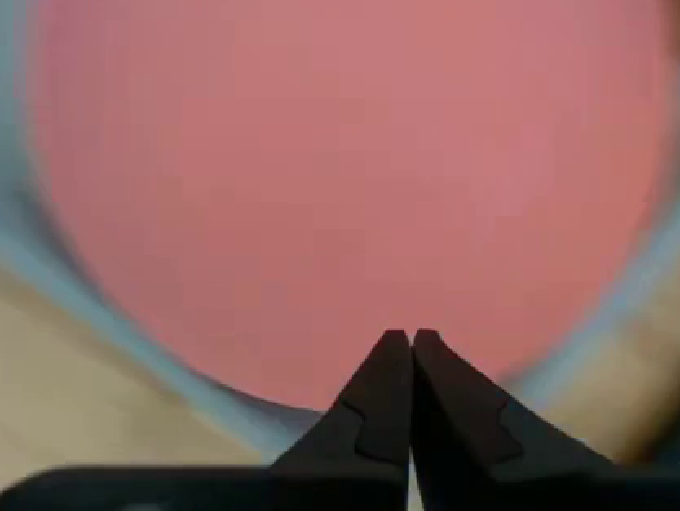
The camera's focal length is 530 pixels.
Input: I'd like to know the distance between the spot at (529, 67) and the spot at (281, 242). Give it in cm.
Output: 12.0
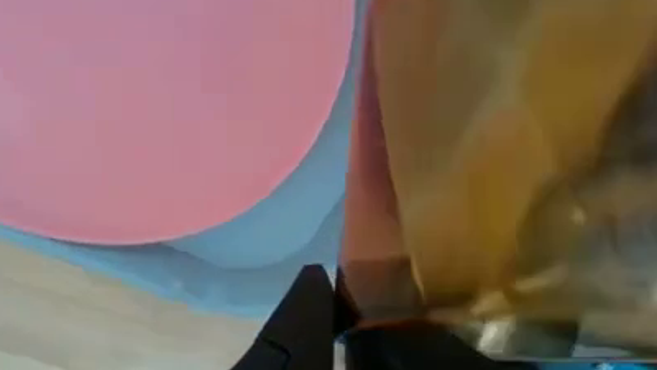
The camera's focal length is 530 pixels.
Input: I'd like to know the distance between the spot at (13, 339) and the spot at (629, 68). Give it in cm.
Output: 40.0
